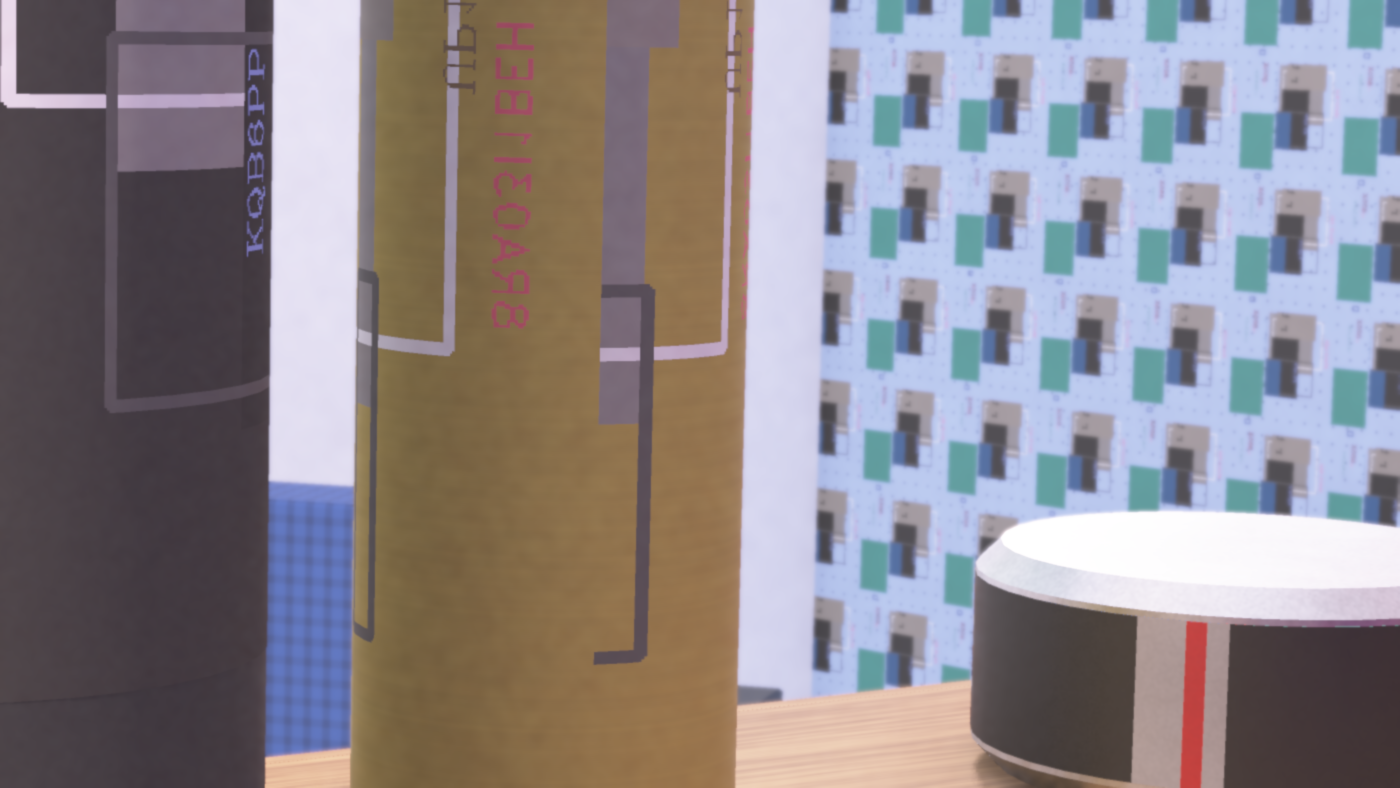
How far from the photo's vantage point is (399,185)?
463mm

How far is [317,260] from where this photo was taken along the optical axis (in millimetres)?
4421

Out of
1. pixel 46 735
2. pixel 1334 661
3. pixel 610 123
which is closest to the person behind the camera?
pixel 46 735

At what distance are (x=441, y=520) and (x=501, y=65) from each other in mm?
60

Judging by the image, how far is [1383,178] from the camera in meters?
4.412

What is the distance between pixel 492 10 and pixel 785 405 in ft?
15.116

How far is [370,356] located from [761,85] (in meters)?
4.511

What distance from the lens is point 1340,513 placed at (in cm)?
448.8

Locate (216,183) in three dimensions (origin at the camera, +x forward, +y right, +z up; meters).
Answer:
(0.402, -0.055, 0.024)

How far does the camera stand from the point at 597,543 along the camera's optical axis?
0.461 metres

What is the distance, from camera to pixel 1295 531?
0.576 m

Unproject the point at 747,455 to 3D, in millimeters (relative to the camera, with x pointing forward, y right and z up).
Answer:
(5011, 67, -87)

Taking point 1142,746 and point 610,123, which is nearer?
point 610,123

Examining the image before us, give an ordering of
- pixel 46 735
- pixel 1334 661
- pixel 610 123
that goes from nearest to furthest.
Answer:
pixel 46 735, pixel 610 123, pixel 1334 661

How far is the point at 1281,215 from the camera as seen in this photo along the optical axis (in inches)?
178.08

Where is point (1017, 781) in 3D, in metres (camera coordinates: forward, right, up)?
(0.547, 0.049, -0.060)

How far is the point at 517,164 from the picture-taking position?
455mm

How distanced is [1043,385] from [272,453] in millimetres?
1083

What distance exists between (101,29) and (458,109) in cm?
7.8

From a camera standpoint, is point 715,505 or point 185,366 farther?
point 715,505

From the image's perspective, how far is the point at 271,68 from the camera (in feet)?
1.369

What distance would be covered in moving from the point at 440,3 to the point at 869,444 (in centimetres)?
459.8
